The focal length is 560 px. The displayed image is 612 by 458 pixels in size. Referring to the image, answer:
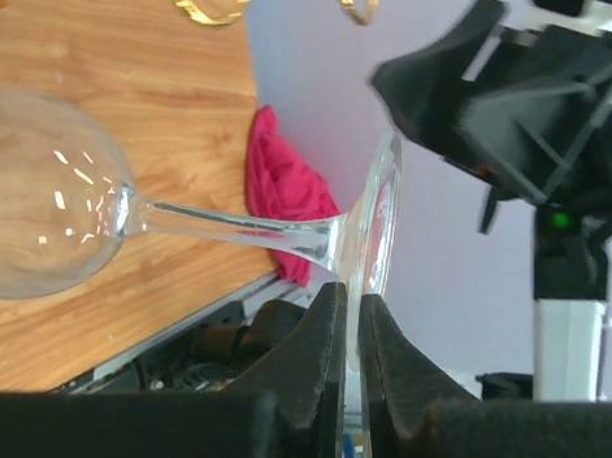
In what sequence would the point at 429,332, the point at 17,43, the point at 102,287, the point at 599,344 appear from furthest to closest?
1. the point at 429,332
2. the point at 102,287
3. the point at 17,43
4. the point at 599,344

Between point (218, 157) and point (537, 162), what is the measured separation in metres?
0.522

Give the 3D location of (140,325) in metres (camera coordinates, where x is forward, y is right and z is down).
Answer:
(0.603, -0.171, 0.101)

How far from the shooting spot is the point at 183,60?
2.296 feet

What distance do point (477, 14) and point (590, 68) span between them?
8.1 cm

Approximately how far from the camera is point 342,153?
2.918 ft

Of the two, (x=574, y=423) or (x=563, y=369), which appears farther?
(x=563, y=369)

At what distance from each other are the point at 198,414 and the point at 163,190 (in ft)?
2.086

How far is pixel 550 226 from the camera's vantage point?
39.4 centimetres

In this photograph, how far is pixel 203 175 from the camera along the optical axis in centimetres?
71.9

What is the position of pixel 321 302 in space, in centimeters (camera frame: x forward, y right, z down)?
(13.0, 0.4, 1.7)

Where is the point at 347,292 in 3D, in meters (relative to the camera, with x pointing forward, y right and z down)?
(0.139, 0.011, 0.016)

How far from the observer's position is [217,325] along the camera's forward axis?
0.697 meters

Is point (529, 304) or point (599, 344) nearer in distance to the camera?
point (599, 344)

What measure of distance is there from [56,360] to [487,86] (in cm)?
42.3

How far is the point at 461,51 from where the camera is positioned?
31.8 cm

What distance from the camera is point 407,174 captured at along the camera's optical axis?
85.5cm

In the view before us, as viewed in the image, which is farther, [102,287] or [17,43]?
[102,287]

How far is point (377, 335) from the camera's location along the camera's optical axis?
10.7cm

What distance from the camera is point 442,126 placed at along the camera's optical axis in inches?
13.17

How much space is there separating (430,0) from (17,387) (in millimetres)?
689

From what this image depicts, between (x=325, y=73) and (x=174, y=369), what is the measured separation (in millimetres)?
498

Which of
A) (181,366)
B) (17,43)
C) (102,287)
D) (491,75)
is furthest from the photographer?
(181,366)
